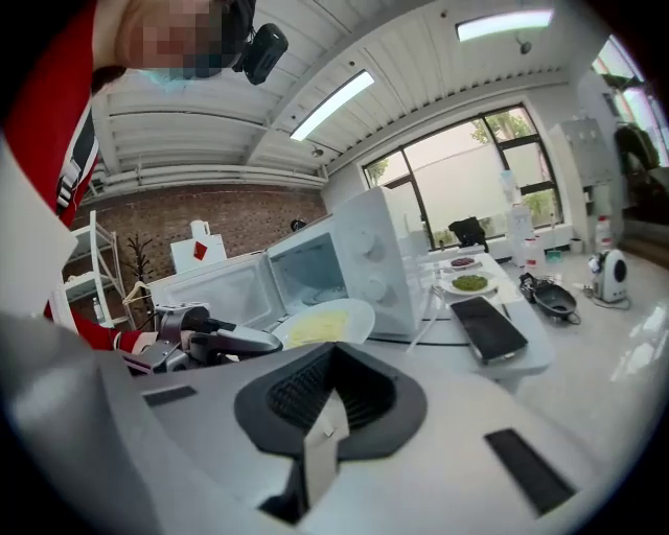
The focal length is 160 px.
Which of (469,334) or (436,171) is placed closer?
(469,334)

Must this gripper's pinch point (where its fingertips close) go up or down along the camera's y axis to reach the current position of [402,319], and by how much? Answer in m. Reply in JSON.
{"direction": "down", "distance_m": 0.036}

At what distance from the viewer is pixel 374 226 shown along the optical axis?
0.226 m

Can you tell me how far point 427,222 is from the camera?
2.378 meters

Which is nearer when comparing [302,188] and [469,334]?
[469,334]

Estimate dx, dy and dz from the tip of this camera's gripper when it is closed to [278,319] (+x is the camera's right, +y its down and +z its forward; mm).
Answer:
(-171, 122, 360)

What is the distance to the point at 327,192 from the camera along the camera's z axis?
123.13 inches

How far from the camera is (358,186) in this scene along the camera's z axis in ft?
8.919

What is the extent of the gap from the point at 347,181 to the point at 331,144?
0.744 metres

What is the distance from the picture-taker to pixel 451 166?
1892 mm

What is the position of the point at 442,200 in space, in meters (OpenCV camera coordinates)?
(1.705, -1.010, 2.130)

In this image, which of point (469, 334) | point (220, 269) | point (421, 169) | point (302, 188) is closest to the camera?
point (469, 334)

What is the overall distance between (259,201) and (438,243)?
296.9 centimetres

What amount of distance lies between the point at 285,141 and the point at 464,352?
265.6cm

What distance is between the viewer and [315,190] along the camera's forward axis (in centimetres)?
308.2

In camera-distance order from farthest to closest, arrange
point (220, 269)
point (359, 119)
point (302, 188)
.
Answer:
point (302, 188) → point (359, 119) → point (220, 269)

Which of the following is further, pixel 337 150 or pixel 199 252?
pixel 337 150

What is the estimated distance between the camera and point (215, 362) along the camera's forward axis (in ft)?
0.465

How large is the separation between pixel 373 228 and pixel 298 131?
6.257ft

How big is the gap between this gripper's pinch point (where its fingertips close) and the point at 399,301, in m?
0.164

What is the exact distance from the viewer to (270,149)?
6.230 ft

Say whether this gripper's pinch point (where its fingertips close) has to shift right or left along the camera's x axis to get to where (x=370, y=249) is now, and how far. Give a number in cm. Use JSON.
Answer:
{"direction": "right", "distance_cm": 6.1}

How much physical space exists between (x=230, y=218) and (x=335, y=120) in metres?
1.968

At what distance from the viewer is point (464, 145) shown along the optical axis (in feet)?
5.399

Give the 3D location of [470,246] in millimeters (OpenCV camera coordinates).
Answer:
(1800, -233, 1715)

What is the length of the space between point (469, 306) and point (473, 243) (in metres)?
2.164

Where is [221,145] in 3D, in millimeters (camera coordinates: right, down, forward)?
(-1443, -1493, 1457)
